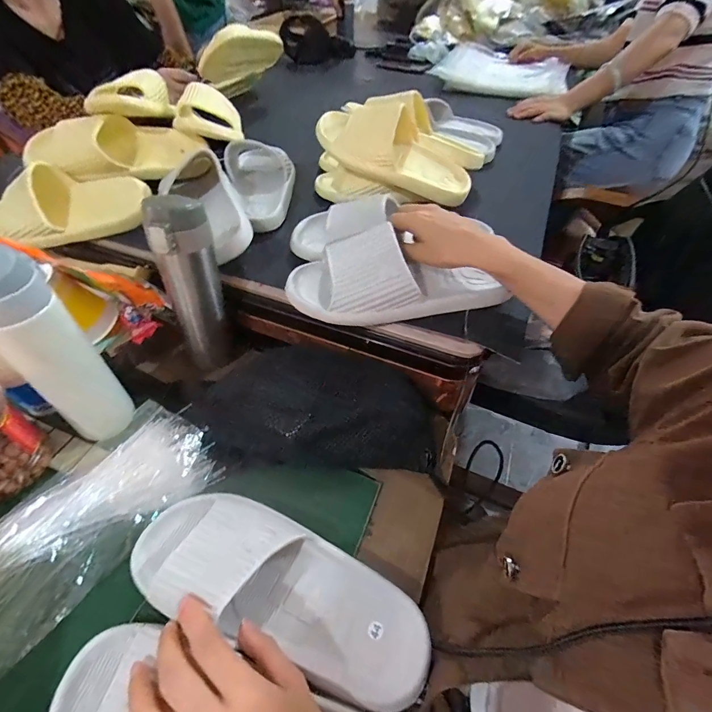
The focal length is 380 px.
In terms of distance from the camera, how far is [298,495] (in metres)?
0.41

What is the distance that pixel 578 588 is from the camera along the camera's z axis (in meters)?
0.23

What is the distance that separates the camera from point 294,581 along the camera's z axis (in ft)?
1.11

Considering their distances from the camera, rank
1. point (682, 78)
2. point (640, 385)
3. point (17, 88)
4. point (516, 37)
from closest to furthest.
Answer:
point (640, 385) → point (17, 88) → point (682, 78) → point (516, 37)

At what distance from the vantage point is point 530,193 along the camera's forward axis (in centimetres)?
146.0

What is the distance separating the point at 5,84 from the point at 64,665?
1.10 m

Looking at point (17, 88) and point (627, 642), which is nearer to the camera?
point (627, 642)

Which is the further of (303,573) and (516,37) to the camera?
(516,37)

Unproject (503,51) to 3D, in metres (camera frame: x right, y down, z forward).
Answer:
(0.549, -1.130, 1.402)

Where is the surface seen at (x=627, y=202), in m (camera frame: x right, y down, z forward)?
(0.699, -0.395, 0.973)

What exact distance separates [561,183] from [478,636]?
138.6 cm

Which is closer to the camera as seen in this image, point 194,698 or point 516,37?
point 194,698

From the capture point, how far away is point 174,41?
1.32m

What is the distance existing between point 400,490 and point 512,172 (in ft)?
4.30

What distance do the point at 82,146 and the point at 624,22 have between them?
1714 millimetres

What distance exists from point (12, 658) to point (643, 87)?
154.7cm

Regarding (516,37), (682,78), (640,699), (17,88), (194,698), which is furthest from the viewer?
(516,37)

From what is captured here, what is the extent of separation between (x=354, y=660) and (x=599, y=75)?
4.051 feet

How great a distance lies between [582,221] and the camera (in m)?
1.30

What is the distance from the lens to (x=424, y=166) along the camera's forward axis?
1.927 ft

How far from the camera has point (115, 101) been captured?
0.57 metres

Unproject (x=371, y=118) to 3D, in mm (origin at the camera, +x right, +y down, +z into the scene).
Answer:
(23, -350, 557)

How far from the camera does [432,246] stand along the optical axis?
430 mm
